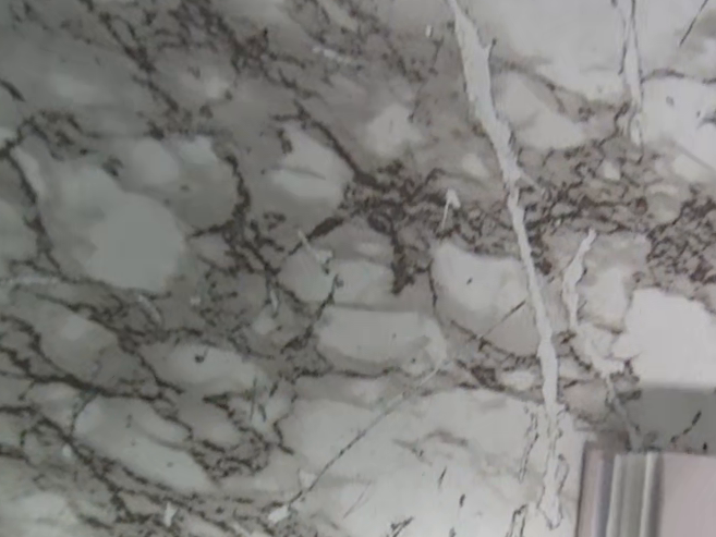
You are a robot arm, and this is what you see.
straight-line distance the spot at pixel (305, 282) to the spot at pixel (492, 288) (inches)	1.9
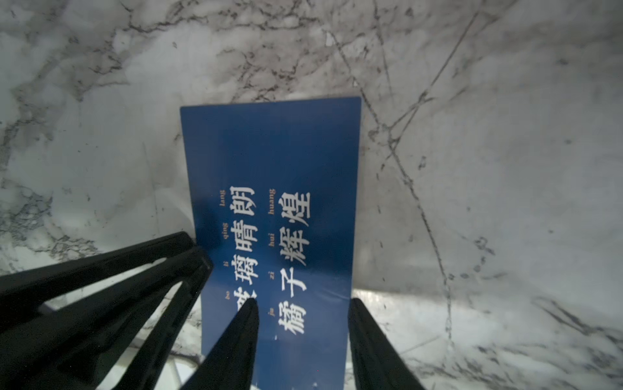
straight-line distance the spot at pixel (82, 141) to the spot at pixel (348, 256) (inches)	7.2
